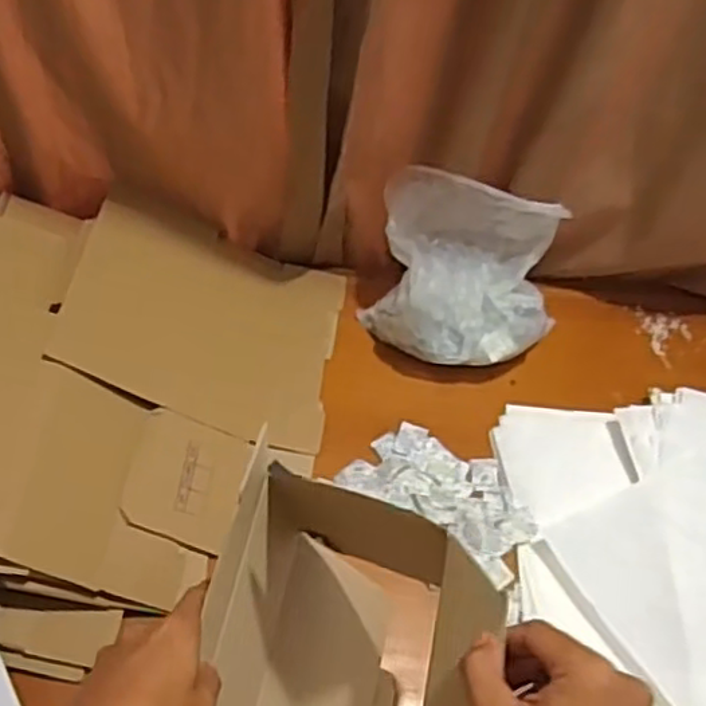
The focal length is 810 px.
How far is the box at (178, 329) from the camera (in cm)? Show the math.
Opposite edges: (65, 290), (323, 376)
Actual span ≈ 31.0 cm
Apparent span = √((323 - 65)² + (376 - 290)²) = 272 px
Distance from the camera = focal length × actual span / apparent span = 810 × 31.0 / 272 = 92.3 cm
